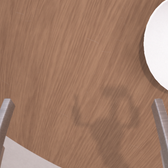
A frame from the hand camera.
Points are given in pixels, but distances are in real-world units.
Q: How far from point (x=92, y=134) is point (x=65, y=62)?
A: Around 201mm.
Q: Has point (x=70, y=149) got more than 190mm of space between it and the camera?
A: Yes.
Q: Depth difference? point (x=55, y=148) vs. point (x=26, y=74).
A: Around 66mm.
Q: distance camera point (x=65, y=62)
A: Around 360mm.
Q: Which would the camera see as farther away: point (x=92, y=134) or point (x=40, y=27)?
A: Point (x=92, y=134).
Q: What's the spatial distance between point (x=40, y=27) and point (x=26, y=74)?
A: Around 131mm.
